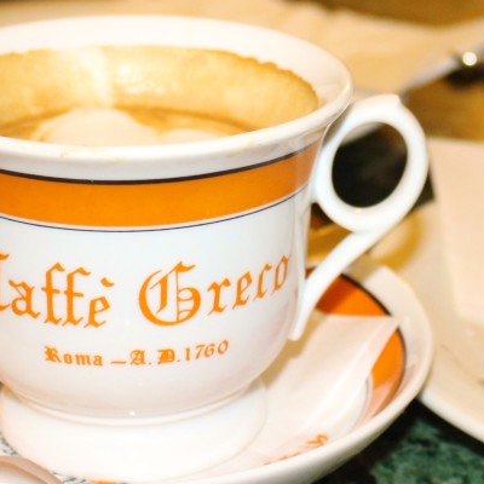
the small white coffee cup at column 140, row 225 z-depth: 45.9 centimeters
